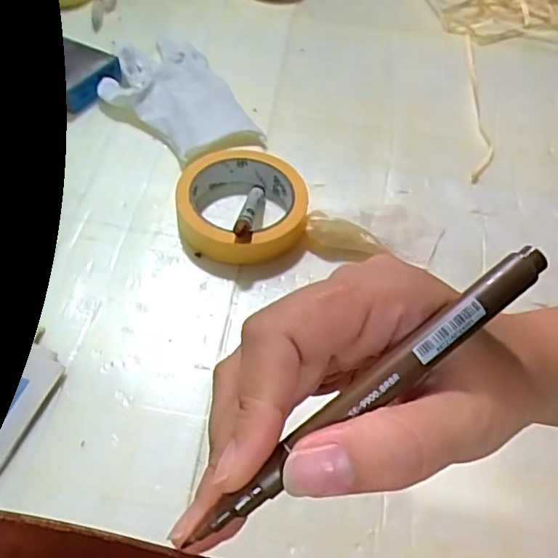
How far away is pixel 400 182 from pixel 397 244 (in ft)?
0.254

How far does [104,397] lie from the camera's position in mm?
350

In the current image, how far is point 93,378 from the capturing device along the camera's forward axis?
0.358 metres

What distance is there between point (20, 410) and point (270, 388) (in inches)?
9.87

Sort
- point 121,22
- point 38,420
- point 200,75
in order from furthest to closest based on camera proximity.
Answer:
point 121,22
point 200,75
point 38,420

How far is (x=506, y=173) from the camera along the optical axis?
504 millimetres

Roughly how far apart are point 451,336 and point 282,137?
0.394 meters

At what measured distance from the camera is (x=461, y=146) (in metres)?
0.523

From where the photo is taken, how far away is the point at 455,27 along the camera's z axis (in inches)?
25.48

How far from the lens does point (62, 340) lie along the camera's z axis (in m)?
0.373

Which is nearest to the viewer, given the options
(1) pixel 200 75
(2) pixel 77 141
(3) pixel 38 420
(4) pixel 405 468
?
(4) pixel 405 468

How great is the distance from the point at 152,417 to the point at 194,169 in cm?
20.0

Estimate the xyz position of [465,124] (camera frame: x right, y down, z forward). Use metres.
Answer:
(0.175, -0.145, 0.538)

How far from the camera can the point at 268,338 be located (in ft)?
0.491

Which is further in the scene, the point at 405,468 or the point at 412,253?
the point at 412,253

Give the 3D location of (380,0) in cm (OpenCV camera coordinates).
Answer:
(12.2, -33.4, 68.6)

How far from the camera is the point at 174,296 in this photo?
15.97 inches

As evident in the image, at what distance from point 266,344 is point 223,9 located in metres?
0.616

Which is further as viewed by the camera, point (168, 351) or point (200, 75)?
point (200, 75)

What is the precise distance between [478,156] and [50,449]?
41.8 centimetres

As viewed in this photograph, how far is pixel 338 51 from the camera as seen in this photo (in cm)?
61.2

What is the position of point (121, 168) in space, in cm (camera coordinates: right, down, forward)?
(-13.3, -9.3, 48.5)

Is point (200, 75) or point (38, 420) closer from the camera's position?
point (38, 420)
